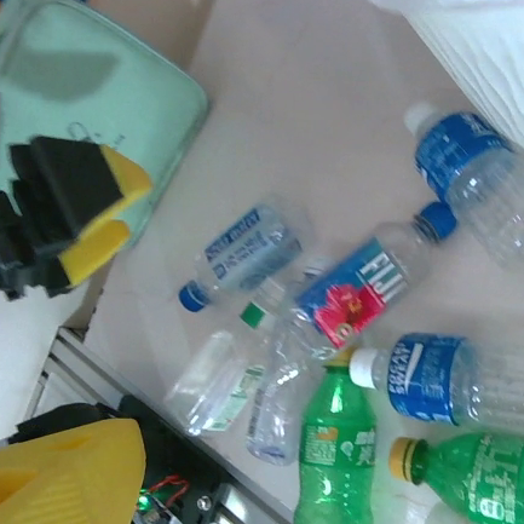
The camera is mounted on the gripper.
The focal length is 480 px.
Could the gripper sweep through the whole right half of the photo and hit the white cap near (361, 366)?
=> yes
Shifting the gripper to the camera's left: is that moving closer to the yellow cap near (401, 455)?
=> no
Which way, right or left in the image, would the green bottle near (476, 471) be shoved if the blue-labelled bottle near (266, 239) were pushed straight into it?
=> right
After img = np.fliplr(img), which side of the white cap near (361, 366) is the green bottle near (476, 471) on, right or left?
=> left
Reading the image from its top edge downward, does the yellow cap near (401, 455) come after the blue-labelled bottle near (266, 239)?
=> yes
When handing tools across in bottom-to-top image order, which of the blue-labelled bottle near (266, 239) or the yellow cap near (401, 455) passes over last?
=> the blue-labelled bottle
